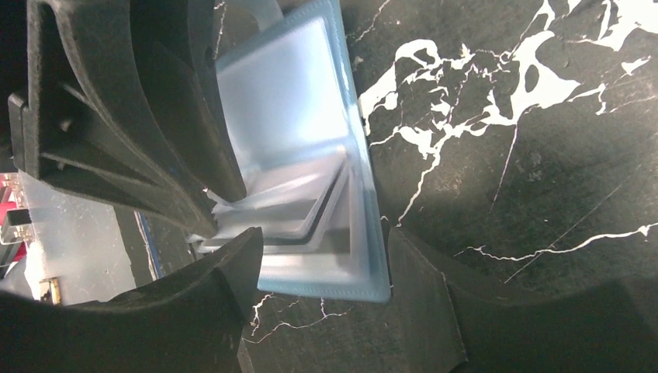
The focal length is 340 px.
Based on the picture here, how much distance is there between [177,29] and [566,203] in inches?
6.38

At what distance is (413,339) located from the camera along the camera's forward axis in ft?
0.35

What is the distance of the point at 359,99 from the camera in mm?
174

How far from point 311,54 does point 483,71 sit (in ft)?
0.30

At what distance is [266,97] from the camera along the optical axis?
0.21 metres

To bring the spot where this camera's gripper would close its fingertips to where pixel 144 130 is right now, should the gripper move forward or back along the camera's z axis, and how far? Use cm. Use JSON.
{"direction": "back", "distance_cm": 2.4}

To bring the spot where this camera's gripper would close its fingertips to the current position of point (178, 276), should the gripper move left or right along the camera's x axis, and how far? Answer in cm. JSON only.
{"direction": "left", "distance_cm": 3.9}

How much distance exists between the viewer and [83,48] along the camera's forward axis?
9.2 centimetres

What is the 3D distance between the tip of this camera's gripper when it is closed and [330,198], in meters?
0.03

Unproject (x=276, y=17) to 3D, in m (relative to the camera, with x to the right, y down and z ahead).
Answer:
(-0.032, -0.104, 0.202)

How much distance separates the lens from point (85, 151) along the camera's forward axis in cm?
13.9

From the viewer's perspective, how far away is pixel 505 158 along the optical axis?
0.14 metres

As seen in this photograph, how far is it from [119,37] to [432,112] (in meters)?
0.12

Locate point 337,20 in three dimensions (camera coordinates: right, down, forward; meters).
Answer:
(0.004, -0.088, 0.175)

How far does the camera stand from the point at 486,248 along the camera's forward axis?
0.470 ft

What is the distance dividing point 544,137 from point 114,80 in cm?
15.3

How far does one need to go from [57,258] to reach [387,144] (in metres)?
0.62

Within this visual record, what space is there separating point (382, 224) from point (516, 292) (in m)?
0.10

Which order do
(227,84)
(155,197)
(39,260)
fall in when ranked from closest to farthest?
(155,197) → (227,84) → (39,260)

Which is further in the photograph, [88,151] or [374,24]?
[374,24]

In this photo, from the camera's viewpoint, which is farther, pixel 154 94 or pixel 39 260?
pixel 39 260

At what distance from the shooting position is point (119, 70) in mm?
106

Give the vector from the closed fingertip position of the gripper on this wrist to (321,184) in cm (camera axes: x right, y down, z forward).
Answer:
(-0.2, -2.2, 2.7)

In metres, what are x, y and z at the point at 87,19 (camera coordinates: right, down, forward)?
(-0.065, -0.045, 0.089)

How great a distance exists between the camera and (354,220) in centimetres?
17.7

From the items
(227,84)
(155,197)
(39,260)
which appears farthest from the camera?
(39,260)

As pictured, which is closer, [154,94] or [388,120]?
[154,94]
